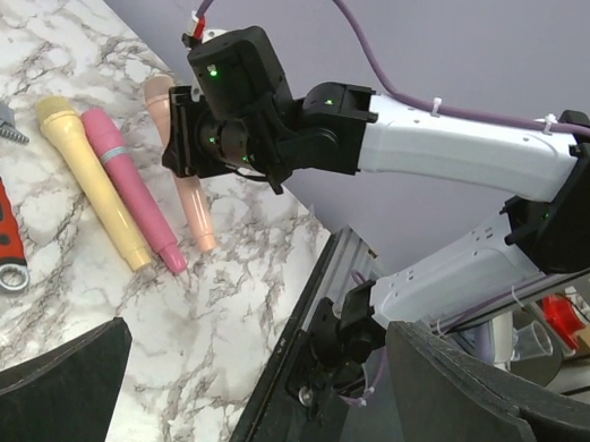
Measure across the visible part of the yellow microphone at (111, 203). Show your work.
Physical size ≈ 23.0 cm
Edges: (44, 99), (149, 262)
Apparent size = √((149 − 44)² + (262 − 99)²) = 194 px
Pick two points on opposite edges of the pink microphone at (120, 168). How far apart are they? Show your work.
Physical size ≈ 23.6 cm
Edges: (90, 109), (176, 273)
Apparent size = √((176 − 90)² + (273 − 109)²) = 185 px
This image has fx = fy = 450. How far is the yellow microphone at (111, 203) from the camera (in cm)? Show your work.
Distance = focal length × physical size / apparent size = 450 × 23.0 / 194 = 53.4 cm
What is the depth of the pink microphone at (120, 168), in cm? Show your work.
Distance = focal length × physical size / apparent size = 450 × 23.6 / 185 = 57.4 cm
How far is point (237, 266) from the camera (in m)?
0.66
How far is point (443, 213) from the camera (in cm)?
80.8
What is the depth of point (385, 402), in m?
0.74
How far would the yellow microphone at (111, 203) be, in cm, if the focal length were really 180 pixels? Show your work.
Distance = focal length × physical size / apparent size = 180 × 23.0 / 194 = 21.3 cm
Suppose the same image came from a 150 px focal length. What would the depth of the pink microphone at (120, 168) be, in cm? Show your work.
Distance = focal length × physical size / apparent size = 150 × 23.6 / 185 = 19.1 cm
